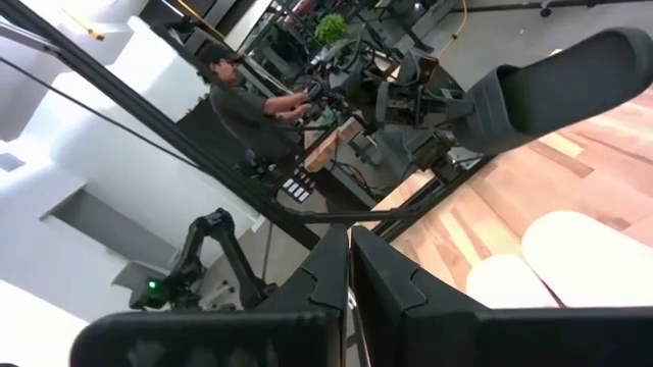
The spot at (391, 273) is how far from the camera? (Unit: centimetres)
7.2 centimetres
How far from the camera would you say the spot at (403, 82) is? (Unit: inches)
20.4 inches
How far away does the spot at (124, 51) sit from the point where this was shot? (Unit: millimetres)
4051 millimetres
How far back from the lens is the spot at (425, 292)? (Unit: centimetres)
6.5 centimetres
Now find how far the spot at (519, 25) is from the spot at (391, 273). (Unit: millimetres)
3507 millimetres
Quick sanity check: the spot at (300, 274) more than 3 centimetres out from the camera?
yes
